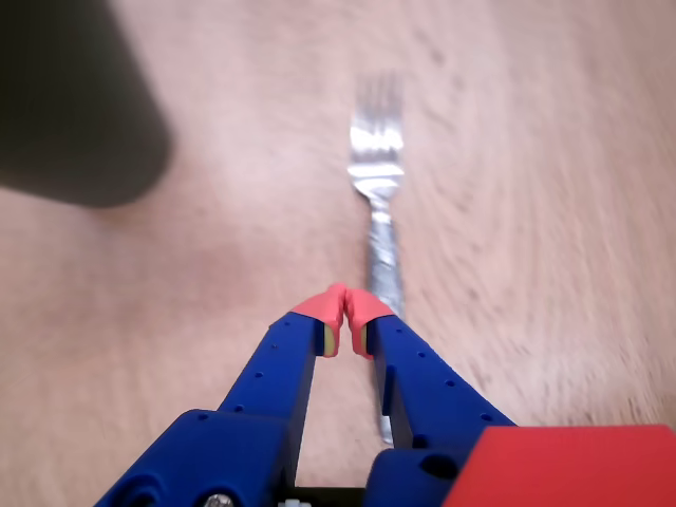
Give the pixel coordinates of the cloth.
I don't see any cloth in this image.

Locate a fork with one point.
(378, 180)

